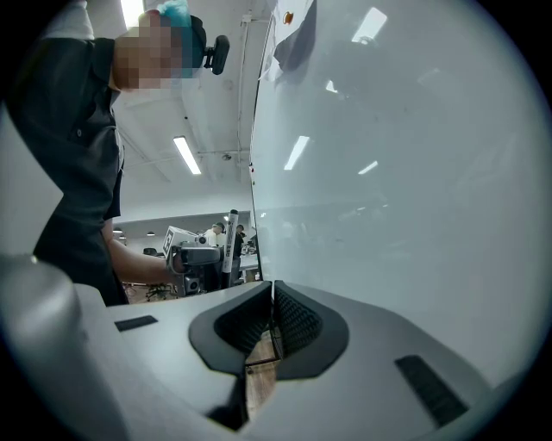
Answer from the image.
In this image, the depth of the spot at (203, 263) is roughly 20.3 centimeters.
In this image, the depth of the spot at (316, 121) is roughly 11.9 centimeters.
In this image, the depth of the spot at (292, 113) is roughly 16.8 centimeters.
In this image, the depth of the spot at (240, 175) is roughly 351.0 centimeters.
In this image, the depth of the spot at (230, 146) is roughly 244.3 centimeters.
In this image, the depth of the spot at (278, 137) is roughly 25.2 centimeters.
